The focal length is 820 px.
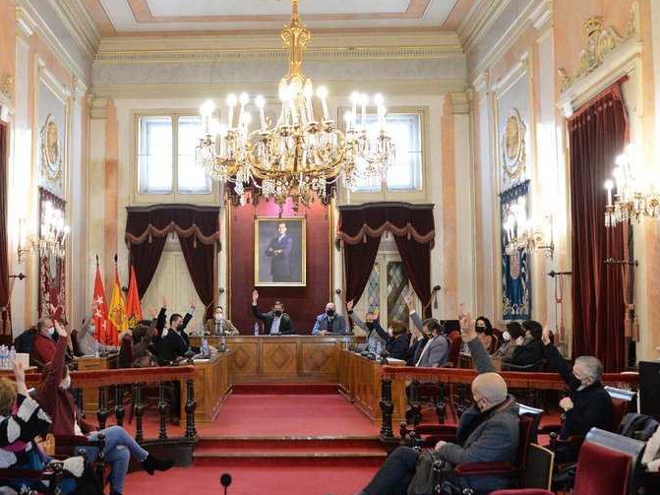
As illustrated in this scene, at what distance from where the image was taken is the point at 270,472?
778cm

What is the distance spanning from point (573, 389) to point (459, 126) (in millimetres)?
9547

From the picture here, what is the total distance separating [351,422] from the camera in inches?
385

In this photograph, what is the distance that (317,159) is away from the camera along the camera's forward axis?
8.21 m

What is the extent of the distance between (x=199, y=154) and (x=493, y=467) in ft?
16.1

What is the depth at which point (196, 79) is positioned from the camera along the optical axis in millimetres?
15354

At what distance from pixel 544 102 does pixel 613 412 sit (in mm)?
6270

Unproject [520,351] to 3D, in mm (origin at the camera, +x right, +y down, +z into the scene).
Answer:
(2238, 1238, 10025)

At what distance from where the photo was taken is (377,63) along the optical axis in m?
15.7

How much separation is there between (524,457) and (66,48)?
424 inches

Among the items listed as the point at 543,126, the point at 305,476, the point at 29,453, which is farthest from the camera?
the point at 543,126

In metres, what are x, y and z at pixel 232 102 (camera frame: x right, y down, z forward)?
(-1.00, -1.47, 8.31)

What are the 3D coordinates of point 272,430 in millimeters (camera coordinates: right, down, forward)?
(-639, 2037, 9082)

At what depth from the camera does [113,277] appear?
1477 centimetres

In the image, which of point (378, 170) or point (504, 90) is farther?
point (504, 90)

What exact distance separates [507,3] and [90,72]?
7535mm

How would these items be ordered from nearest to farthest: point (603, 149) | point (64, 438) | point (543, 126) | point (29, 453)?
1. point (29, 453)
2. point (64, 438)
3. point (603, 149)
4. point (543, 126)

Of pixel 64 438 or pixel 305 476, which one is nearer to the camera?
pixel 64 438

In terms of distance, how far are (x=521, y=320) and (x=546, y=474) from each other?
7.58 metres

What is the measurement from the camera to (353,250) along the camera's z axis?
1530cm

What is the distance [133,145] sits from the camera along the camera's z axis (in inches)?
595

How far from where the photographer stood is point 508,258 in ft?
43.7
